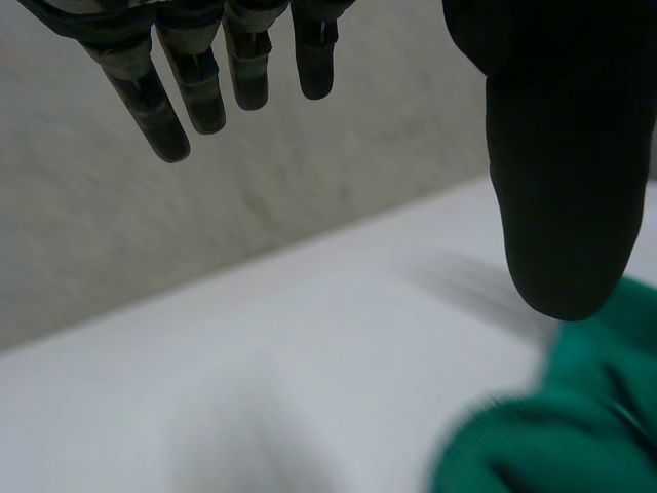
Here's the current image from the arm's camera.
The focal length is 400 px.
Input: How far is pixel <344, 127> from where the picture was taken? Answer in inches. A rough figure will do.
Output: ~31 in
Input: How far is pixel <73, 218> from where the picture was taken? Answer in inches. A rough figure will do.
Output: ~25 in
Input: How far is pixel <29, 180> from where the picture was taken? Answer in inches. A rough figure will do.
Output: ~23 in
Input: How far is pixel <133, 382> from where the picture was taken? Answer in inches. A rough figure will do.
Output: ~19 in
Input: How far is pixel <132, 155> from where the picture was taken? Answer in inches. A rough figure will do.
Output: ~25 in
